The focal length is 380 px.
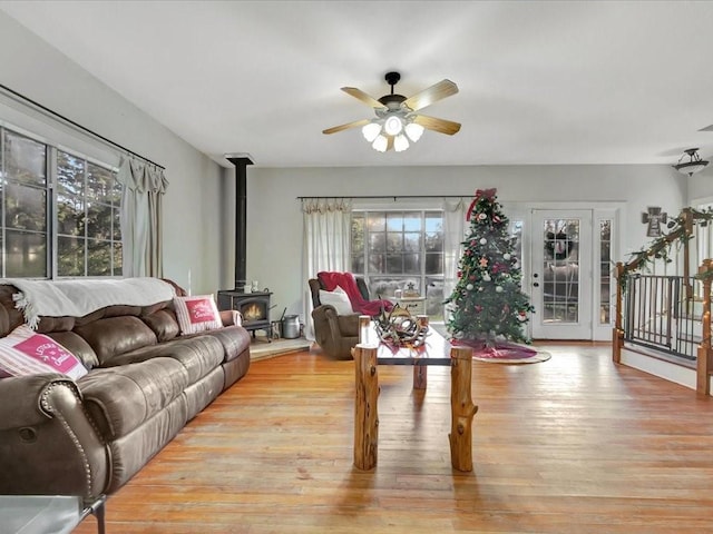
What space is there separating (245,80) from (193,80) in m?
0.43

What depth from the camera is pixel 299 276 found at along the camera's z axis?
19.0ft

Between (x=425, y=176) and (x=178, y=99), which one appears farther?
(x=425, y=176)

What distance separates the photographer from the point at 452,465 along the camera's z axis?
2.04 m

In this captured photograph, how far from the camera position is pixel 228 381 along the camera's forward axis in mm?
3225

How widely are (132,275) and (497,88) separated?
3748 millimetres

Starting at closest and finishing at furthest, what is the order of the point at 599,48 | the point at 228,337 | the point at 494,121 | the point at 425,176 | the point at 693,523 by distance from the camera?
1. the point at 693,523
2. the point at 599,48
3. the point at 228,337
4. the point at 494,121
5. the point at 425,176

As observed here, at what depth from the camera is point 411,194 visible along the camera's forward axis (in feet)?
18.8

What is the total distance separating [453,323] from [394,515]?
11.5 feet

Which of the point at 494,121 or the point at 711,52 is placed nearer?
the point at 711,52

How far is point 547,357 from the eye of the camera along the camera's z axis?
4.54 metres

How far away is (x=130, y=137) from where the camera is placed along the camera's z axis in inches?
142

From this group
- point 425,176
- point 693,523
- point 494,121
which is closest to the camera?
point 693,523

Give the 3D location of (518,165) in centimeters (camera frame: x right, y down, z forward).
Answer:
(243, -153, 566)

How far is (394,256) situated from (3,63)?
15.1ft

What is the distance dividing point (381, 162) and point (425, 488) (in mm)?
4518

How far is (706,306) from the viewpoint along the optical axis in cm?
333

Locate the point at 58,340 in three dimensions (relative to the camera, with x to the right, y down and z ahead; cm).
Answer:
(-183, 46, 233)

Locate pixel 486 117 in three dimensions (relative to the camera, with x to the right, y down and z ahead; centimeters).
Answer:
(133, -153, 387)

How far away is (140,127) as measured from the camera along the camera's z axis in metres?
3.77

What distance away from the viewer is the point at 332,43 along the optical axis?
8.45ft

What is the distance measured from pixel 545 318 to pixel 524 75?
151 inches
